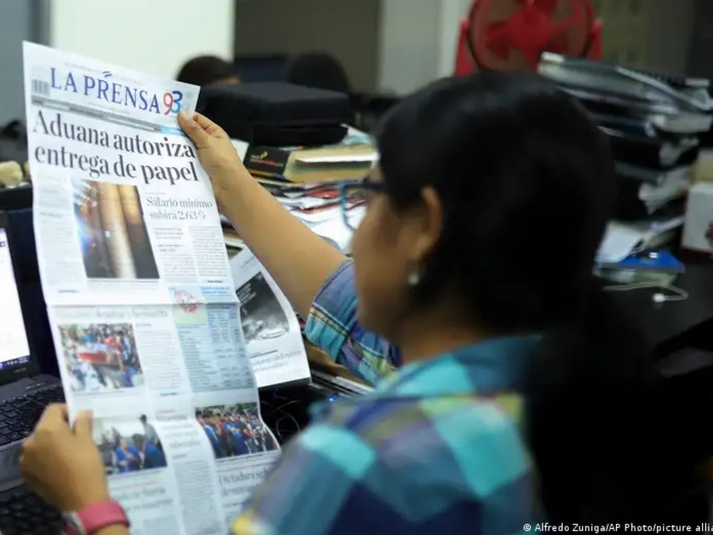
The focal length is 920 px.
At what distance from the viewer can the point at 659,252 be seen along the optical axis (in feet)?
6.66

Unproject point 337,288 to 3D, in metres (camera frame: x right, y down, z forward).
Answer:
(-0.03, 0.03, 1.21)

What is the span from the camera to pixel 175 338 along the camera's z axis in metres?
1.02

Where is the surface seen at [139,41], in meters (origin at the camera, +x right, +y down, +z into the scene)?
(-0.80, -0.83, 3.37)

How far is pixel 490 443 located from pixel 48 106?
60 cm

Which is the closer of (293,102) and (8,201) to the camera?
(8,201)

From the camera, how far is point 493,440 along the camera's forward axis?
0.74m

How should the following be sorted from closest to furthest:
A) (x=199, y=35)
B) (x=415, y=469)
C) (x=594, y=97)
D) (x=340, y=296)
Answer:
(x=415, y=469) → (x=340, y=296) → (x=594, y=97) → (x=199, y=35)

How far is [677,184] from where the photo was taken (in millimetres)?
2170

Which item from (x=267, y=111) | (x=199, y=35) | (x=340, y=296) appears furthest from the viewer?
(x=199, y=35)

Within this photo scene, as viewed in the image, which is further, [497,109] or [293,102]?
[293,102]

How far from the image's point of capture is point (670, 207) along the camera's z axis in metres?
2.20

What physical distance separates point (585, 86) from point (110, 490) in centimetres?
162

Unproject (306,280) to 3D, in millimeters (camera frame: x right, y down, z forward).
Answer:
(-68, 18, 1253)

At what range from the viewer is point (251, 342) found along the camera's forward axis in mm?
1294

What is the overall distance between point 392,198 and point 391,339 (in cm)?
14

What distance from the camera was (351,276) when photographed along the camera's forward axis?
121 centimetres

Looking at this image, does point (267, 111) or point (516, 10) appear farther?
point (516, 10)

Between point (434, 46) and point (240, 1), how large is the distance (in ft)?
3.83

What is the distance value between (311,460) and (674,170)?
164cm

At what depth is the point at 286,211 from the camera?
1304 mm

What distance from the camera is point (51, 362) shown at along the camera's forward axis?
131cm

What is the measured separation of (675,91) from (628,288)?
1.88 ft
